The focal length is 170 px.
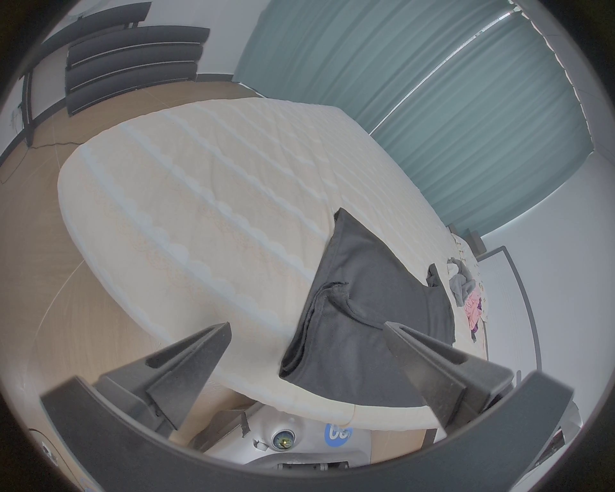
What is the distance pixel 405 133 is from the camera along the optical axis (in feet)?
3.81

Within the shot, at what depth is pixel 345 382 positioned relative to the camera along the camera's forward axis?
6.59 inches

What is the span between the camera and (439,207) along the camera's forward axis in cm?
145.9

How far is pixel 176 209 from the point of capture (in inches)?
6.18

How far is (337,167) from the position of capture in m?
0.42

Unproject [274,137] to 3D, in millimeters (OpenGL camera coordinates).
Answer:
(-74, 244, -330)

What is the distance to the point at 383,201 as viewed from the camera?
1.630ft

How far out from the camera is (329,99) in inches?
48.67

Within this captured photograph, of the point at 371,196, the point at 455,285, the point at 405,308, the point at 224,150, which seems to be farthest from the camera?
the point at 455,285

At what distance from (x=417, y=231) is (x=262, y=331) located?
660 millimetres

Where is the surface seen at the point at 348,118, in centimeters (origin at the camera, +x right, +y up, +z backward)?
(28.5, 88.6, -95.9)

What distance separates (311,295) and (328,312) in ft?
0.10

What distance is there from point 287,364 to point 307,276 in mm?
109

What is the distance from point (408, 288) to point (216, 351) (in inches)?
15.41

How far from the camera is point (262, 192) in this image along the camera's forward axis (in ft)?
0.79

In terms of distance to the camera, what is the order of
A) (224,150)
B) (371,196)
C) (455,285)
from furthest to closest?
(455,285)
(371,196)
(224,150)

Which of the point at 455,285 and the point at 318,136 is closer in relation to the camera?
the point at 318,136

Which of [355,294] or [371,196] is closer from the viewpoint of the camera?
[355,294]

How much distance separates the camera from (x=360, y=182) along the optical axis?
45.9cm

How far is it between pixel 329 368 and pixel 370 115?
1743 millimetres

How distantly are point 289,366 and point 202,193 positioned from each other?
224 millimetres

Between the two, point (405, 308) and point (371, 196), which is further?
point (371, 196)

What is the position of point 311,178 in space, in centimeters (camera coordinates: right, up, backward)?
(1.0, 13.8, -32.6)
